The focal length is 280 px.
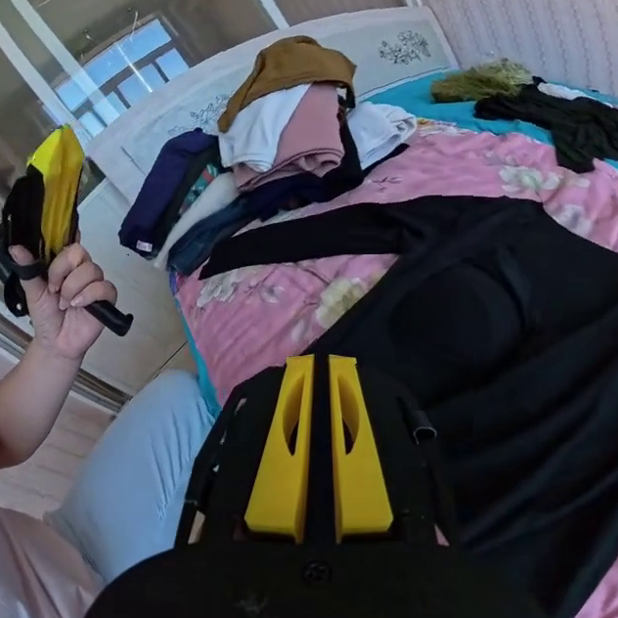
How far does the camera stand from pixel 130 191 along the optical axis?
1.262 meters

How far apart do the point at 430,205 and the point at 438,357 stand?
38.1cm

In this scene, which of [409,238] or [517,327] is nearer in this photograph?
[517,327]

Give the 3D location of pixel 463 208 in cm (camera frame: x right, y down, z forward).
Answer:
(32.5, -22.4, 52.3)

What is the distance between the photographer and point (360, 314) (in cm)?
44.0

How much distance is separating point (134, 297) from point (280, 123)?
1.449 m

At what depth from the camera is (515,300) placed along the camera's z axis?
357 mm

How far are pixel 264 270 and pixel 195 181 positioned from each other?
52.4 cm

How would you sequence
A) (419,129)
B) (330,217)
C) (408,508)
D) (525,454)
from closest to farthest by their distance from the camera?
(408,508) < (525,454) < (330,217) < (419,129)

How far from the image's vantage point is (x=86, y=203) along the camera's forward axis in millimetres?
1286

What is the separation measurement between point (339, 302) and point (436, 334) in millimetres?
188

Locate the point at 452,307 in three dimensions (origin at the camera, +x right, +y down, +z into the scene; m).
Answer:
(0.214, -0.008, 0.383)

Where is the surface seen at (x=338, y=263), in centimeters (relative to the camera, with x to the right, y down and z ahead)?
(6.0, -9.4, 56.3)

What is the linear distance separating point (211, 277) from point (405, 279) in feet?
1.872

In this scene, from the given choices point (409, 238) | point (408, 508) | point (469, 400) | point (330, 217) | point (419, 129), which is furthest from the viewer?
point (419, 129)

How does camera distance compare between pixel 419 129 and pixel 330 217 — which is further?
pixel 419 129

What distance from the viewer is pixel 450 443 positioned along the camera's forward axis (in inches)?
10.65

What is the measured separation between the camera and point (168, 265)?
0.951 metres

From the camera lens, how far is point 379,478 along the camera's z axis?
61 mm

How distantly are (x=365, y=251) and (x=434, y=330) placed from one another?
240mm

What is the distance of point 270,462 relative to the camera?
0.220 ft

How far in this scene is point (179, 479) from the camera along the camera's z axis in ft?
1.492
